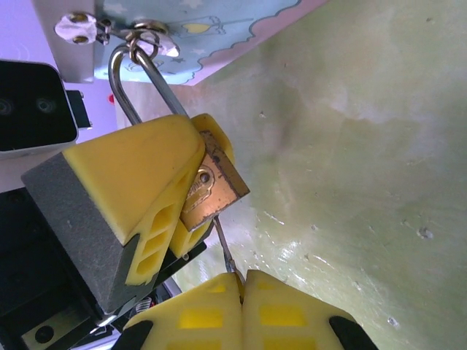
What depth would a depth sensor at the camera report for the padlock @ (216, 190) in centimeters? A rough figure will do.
9
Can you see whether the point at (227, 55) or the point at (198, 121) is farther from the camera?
point at (227, 55)
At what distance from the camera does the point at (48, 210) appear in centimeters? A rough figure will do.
10
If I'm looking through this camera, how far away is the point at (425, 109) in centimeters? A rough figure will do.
7
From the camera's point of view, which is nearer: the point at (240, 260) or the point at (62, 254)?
point at (62, 254)
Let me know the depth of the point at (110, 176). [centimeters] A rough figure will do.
8
